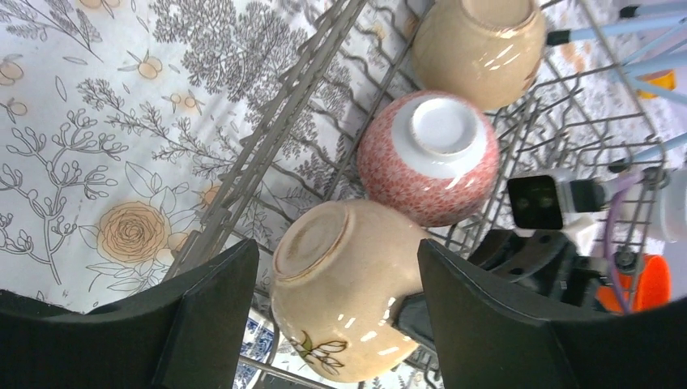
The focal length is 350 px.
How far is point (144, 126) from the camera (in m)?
0.221
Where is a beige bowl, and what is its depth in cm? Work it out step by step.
Position in the image: (347, 271)
Endpoints: (273, 282), (404, 296)
Span in pixels = √((404 - 273)² + (296 - 282)²) = 132 px
Real span ≈ 7.2 cm
Depth = focal length · real span / span in pixels = 350 · 7.2 / 132 = 19.1 cm
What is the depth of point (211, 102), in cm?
24.2
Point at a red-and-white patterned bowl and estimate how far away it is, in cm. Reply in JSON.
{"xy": [428, 150], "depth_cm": 23.7}
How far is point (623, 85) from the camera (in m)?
0.588
